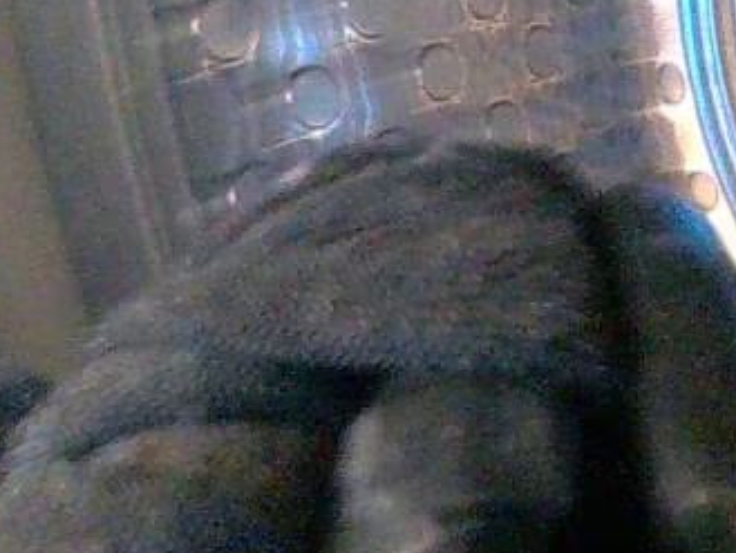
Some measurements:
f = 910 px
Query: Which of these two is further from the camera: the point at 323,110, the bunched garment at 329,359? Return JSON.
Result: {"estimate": "point at 323,110"}
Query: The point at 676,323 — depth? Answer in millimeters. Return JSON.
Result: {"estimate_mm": 62}
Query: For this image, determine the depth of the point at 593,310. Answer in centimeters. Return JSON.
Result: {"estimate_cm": 6.4}
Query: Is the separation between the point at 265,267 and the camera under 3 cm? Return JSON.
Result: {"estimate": false}
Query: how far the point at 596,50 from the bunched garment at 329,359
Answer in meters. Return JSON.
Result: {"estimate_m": 0.436}
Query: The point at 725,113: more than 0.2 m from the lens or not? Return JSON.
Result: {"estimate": true}
